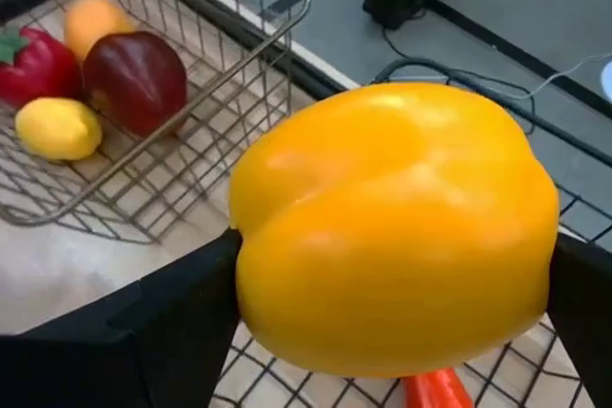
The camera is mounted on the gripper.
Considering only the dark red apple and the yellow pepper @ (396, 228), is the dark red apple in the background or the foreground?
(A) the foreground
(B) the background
B
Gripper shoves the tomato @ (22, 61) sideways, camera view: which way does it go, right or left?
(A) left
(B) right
A
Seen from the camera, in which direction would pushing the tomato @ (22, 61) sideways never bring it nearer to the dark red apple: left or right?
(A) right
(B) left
B
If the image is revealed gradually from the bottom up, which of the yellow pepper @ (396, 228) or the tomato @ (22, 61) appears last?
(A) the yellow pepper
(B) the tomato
B
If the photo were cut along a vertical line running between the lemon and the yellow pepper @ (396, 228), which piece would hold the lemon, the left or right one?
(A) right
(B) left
B
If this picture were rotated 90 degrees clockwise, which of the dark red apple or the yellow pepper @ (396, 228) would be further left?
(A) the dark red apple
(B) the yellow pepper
B
